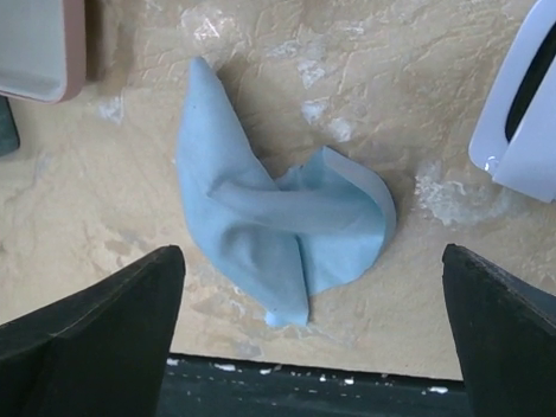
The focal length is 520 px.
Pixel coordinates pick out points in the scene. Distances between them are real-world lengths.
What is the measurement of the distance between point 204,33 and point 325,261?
0.364 feet

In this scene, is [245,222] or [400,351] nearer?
[245,222]

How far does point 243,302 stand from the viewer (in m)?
0.263

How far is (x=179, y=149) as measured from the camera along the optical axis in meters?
0.207

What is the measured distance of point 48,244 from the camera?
32.6 cm

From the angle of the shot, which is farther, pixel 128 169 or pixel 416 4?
pixel 128 169

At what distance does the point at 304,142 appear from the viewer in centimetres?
21.4

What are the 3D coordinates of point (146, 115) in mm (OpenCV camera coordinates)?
(-63, -45, 251)

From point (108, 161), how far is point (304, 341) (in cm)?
13.7

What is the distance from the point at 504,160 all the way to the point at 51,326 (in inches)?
5.31

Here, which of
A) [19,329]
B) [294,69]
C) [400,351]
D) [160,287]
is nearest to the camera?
[19,329]

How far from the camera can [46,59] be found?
0.262 meters

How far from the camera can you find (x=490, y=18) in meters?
0.164

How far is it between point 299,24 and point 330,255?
0.317 feet

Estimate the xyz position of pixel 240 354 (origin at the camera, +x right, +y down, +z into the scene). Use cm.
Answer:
(-2.0, 7.8, 27.8)

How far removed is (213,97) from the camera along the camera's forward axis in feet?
0.663

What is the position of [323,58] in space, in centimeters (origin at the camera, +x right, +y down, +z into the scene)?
(1.8, -5.8, 19.8)

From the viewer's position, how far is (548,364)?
0.257 feet

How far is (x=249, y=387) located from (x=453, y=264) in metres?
0.175

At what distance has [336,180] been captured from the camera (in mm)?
198

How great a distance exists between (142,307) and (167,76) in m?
0.146

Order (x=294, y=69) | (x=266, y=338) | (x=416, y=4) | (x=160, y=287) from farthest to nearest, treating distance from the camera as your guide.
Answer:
1. (x=266, y=338)
2. (x=294, y=69)
3. (x=416, y=4)
4. (x=160, y=287)

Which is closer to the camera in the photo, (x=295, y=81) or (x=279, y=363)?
(x=295, y=81)
